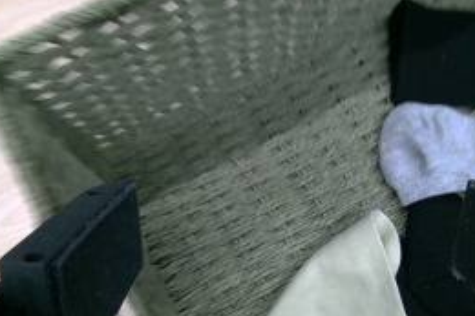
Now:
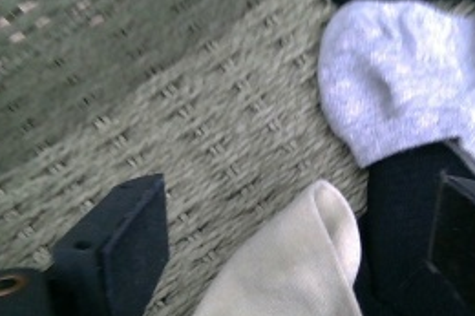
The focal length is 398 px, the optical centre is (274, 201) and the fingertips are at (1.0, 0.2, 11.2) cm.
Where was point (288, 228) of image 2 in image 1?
[355, 235]
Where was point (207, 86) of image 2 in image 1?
[307, 146]
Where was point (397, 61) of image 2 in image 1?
[431, 141]
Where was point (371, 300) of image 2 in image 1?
[406, 292]
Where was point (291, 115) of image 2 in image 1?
[359, 170]
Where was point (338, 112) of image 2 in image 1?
[391, 170]
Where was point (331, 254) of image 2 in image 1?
[382, 254]
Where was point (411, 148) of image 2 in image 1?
[437, 196]
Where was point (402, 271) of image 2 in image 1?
[427, 276]
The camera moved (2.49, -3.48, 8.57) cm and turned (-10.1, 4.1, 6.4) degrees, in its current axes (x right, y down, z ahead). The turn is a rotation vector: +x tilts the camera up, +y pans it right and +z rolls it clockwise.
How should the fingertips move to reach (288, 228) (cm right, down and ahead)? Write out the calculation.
In image 1: (355, 235)
Lens distortion: small
With the camera's turn undone = (355, 235) rotated by (10.1, -4.1, -6.4) degrees = (325, 157)
Shift in y = 157 - 228 = -71 px
Pixels from centre = 157 - 201 = -44 px
Depth = (focal length * move down - pixels from centre * move ahead) / shift = (398 * (-3.48) - (-44) * 8.57) / (-71) = (-1385.04 - (-377.08)) / (-71) = -1007.96 / (-71) = 14.2 cm
Right of the camera = (x - centre x) * depth / focal length = (288 - 274) * 14.2 / 398 = 0.5 cm
Down from the camera = (y - centre y) * depth / focal length = (228 - 201) * 14.2 / 398 = 1.0 cm
From the fingertips = (right, down, depth) - fingertips = (0.5, 1.0, 14.2) - (1.0, 0.2, 11.2) = (-0.5, 0.8, 3.0) cm
Would the fingertips close on that exact spot? no
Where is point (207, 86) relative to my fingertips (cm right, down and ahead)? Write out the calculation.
In image 1: (307, 146)
Lens distortion: small
With the camera's turn undone = (307, 146) rotated by (10.1, -4.1, -6.4) degrees = (269, 70)
Shift in x = 269 - 207 = 62 px
Pixels from centre = 269 - 274 = -5 px
Depth = (focal length * move right - pixels from centre * move ahead) / shift = (398 * 2.49 - (-5) * 8.57) / 62 = (991.02 - (-42.85)) / 62 = 1033.87 / 62 = 16.7 cm
Right of the camera = (x - centre x) * depth / focal length = (207 - 274) * 16.7 / 398 = -2.8 cm
Down from the camera = (y - centre y) * depth / focal length = (86 - 201) * 16.7 / 398 = -4.8 cm
From the fingertips = (right, down, depth) - fingertips = (-2.8, -4.8, 16.7) - (1.0, 0.2, 11.2) = (-3.8, -5.0, 5.5) cm
Would the fingertips close on that exact spot? no
